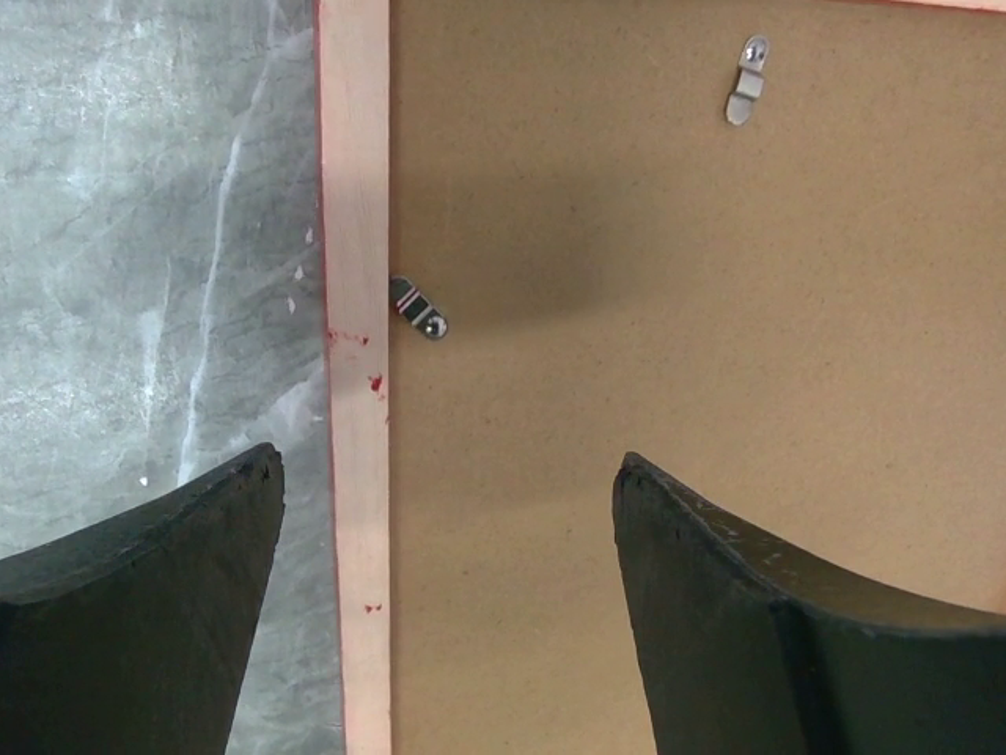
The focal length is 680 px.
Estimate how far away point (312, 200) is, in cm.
17.6
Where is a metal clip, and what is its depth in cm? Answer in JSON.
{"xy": [415, 307], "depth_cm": 18.7}
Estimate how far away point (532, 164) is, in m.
0.179
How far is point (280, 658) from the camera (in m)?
0.233
